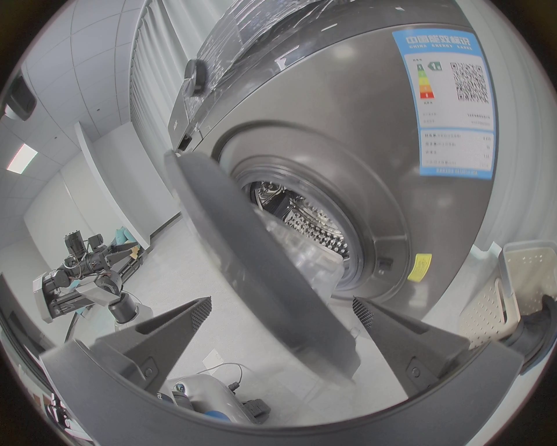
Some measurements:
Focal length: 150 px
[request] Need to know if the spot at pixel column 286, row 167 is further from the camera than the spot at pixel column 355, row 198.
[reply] yes
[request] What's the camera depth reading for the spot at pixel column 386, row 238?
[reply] 0.159 metres
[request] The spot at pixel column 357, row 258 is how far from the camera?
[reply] 0.211 metres
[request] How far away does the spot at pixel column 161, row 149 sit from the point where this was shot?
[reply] 1.845 metres
